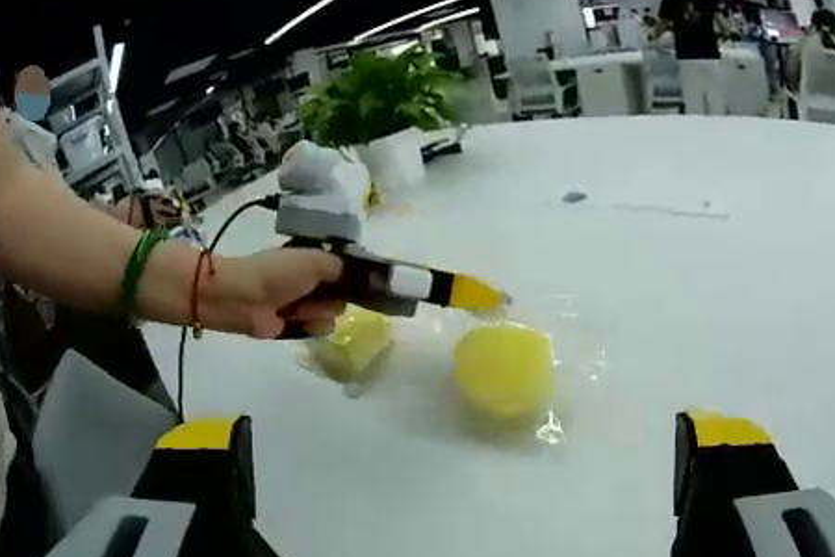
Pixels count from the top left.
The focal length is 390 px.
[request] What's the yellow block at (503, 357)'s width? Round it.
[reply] ~7 cm
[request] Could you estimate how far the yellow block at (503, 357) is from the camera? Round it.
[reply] ~28 cm
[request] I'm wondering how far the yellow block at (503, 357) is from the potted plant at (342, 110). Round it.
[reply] ~70 cm
